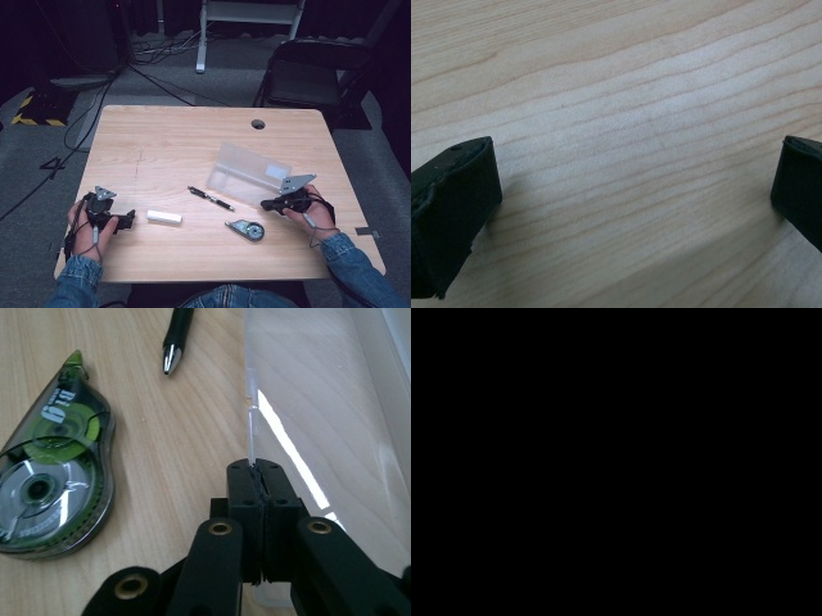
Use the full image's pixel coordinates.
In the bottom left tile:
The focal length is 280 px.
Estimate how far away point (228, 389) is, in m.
0.14
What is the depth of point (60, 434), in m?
0.12
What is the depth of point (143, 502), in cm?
11.6
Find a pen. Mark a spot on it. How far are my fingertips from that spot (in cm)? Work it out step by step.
Where the fingertips would meet: at (250, 477), depth ≈ 11.2 cm
Pen: at (177, 338), depth ≈ 14.8 cm
Forward = object depth − fingertip depth = 14.8 − 11.2 = 3.6 cm
Right of the fingertips ≈ -3.5 cm
Down from the fingertips ≈ -7.2 cm
Distance = √(forward² + right² + down²) = √(3.6² + (-3.5)² + (-7.2)²) = 8.8 cm
